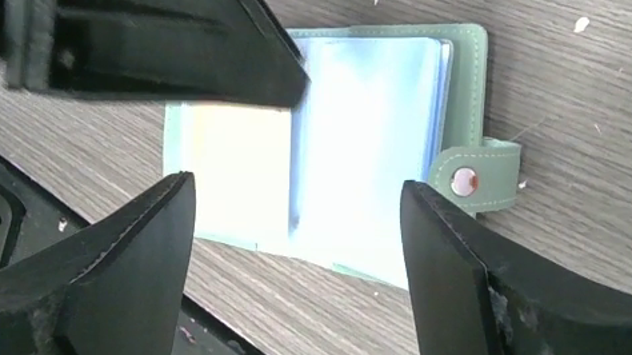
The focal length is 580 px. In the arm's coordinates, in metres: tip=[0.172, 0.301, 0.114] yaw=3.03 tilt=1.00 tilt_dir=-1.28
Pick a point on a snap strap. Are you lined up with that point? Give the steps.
Snap strap: pixel (475, 176)
Going straight down, the gripper lands at: (422, 171)
Offset right in the picture ≈ 0.028 m
Offset up in the picture ≈ 0.000 m
Picture right, in the arm's axes = (cos(yaw), sin(yaw)) = (cos(3.03), sin(3.03)) = (-0.994, 0.111)
Picture up, in the arm's axes = (-sin(yaw), cos(yaw)) = (-0.111, -0.994)
Move = offset right × picture right + offset up × picture up = 0.028 × (-0.994, 0.111) + 0.000 × (-0.111, -0.994) = (-0.028, 0.003) m
Target = tip + move = (0.172, 0.301) + (-0.028, 0.003) = (0.144, 0.304) m
Length of the move = √((-0.028)² + 0.003²) = 0.028 m
Lined up (within 0.02 m)? 0.028 ≥ 0.02, so no
